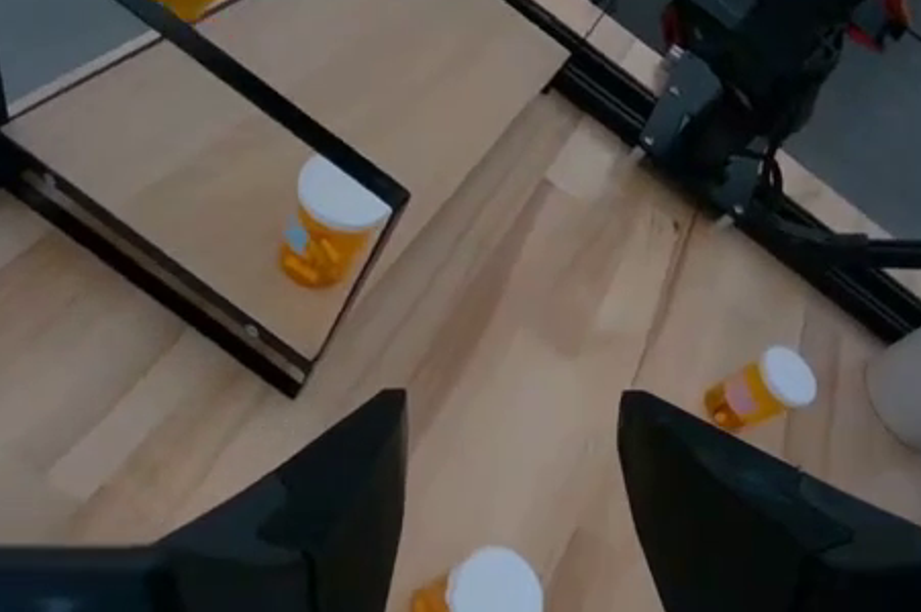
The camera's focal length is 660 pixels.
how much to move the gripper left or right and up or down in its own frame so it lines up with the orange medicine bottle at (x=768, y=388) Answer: Shift 20 centimetres to the right and 15 centimetres down.
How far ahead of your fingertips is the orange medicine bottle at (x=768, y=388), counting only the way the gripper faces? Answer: Looks like 32 centimetres.
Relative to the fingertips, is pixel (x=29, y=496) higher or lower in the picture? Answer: In the picture, pixel (x=29, y=496) appears lower than the fingertips.
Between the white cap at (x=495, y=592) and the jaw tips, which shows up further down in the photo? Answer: In the photo, the white cap at (x=495, y=592) appears further down.
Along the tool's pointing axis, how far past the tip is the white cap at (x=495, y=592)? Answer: Estimated 14 centimetres.
